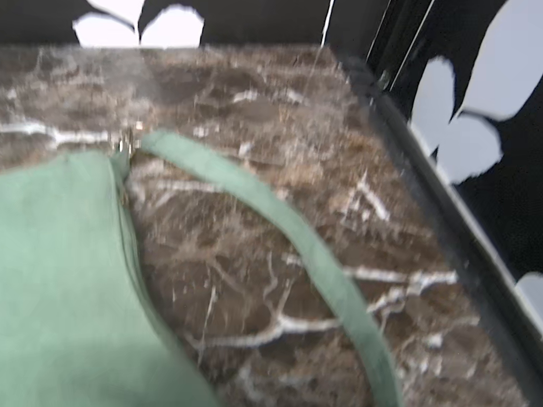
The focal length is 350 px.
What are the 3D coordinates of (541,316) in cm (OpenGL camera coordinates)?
(22.2, -9.2, -33.7)

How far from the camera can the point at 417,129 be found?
47.3 cm

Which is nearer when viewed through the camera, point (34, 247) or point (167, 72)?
point (34, 247)

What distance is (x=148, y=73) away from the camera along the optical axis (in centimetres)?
36.1

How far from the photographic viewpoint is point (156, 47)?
398mm

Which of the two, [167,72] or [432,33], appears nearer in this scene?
[167,72]

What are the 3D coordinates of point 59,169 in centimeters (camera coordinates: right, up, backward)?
(-14.7, 2.3, -22.7)

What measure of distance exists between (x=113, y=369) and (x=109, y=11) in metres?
0.351

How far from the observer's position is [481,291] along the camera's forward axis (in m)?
0.262

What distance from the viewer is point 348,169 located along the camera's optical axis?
318mm

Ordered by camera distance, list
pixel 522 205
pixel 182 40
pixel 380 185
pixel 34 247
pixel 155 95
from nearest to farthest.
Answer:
pixel 34 247 → pixel 380 185 → pixel 155 95 → pixel 522 205 → pixel 182 40

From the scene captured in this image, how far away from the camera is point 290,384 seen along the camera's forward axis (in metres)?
0.189

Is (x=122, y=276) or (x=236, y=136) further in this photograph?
(x=236, y=136)

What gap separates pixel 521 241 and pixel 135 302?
0.343 meters

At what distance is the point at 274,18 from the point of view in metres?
0.422

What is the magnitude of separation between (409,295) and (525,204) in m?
0.182

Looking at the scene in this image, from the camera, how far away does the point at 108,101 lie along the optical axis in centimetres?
32.0

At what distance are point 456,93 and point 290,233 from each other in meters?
0.277

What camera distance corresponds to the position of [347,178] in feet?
1.017

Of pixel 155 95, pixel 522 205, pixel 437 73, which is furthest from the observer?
pixel 437 73

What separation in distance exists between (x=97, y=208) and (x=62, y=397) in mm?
110

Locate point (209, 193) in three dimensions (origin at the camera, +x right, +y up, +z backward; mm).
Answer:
(-48, 6, -269)

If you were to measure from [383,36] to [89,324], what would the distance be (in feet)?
1.446
